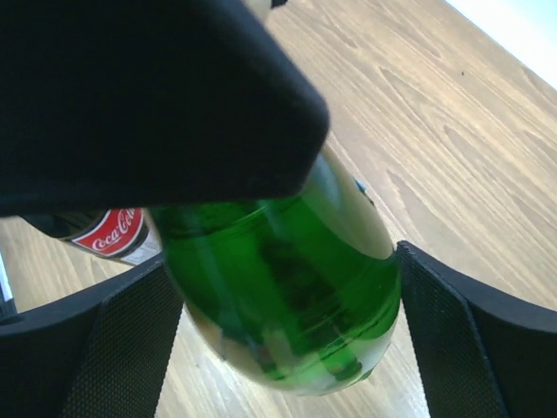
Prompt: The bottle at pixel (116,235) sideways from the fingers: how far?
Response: left: 5.8 inches

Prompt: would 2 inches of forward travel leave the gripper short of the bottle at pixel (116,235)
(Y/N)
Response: Y

